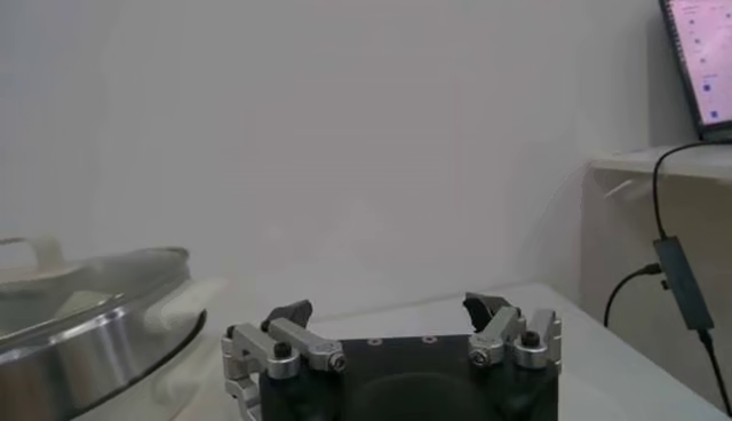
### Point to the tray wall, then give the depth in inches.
can't see any tray wall

